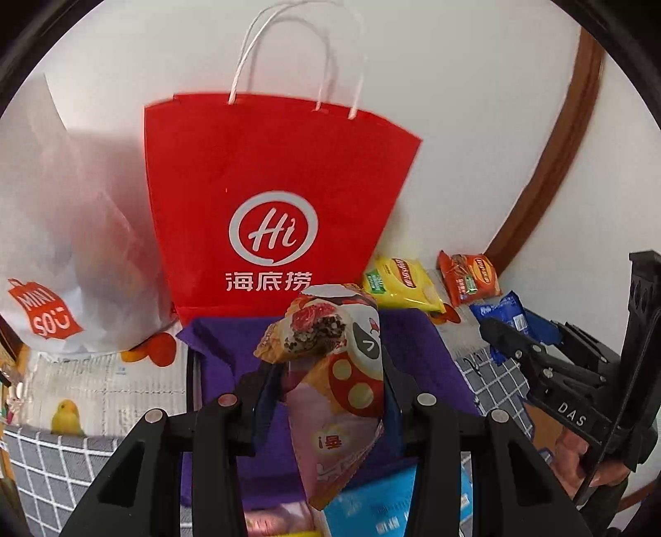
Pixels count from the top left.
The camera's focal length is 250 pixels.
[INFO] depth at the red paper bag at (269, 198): 0.203 meters
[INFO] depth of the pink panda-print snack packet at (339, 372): 0.080 meters
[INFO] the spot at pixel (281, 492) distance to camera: 0.167 meters
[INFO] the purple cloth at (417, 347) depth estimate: 0.354 meters
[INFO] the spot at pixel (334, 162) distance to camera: 0.191 meters
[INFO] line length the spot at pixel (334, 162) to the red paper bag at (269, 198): 0.063 meters
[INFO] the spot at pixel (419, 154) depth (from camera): 0.323 meters
